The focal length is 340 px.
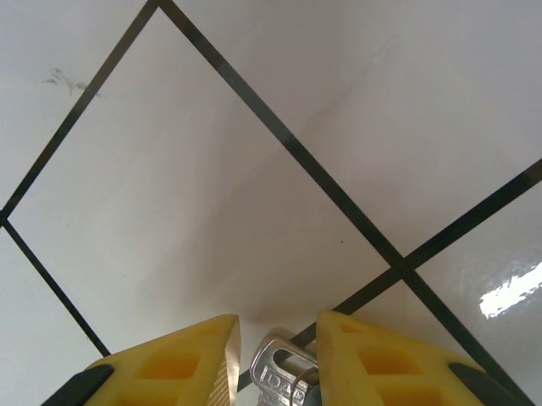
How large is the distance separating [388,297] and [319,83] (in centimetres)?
5.8

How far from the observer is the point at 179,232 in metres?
0.10

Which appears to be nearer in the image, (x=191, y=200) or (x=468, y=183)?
(x=468, y=183)

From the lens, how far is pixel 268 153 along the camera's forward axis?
0.299 ft

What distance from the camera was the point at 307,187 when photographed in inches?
3.52

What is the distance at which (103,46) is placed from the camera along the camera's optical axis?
101 mm

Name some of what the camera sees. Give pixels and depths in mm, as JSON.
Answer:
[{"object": "key", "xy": [275, 372], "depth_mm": 100}]

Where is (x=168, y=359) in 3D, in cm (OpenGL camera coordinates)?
(-2.2, -3.3, -7.1)

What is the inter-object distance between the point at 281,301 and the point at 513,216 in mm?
62

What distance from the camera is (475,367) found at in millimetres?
62

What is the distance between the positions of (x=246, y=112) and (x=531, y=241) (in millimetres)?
76

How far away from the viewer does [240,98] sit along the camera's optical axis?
9.1 cm

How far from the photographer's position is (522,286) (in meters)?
0.08

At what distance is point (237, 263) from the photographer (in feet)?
0.32

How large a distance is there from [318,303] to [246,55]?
70mm

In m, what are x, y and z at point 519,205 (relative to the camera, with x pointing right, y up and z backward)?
(0.057, 0.000, -0.076)

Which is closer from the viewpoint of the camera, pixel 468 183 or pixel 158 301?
pixel 468 183
